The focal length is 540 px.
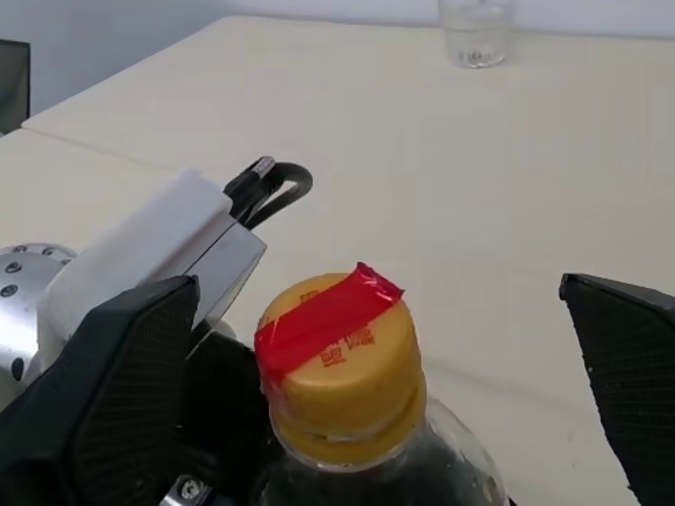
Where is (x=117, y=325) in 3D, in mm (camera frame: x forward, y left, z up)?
(72, 30, -10)

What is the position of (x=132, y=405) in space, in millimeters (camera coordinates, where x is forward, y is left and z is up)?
(71, 27, -20)

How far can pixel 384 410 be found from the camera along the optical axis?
9.1 cm

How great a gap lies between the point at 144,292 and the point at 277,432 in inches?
1.48

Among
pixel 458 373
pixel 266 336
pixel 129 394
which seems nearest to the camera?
pixel 129 394

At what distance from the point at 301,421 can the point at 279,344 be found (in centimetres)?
1.4

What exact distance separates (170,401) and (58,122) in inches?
26.80

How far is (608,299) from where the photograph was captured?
90 mm

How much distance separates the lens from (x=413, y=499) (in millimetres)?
110

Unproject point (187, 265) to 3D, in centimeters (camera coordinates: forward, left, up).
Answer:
(11.1, 3.1, -0.3)

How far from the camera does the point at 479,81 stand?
543 millimetres

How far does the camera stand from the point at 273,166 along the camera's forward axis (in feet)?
0.480

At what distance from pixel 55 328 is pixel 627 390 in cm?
9.9

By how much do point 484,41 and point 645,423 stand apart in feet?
1.770

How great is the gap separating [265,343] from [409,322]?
26mm

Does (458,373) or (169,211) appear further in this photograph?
(458,373)

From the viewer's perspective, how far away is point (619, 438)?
8.6 cm

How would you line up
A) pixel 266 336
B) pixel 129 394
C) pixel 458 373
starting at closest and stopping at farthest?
pixel 129 394 < pixel 266 336 < pixel 458 373

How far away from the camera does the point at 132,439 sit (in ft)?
0.236

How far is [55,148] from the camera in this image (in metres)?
0.598

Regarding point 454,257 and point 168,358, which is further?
point 454,257

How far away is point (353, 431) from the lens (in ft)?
0.302

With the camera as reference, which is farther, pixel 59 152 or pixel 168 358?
pixel 59 152
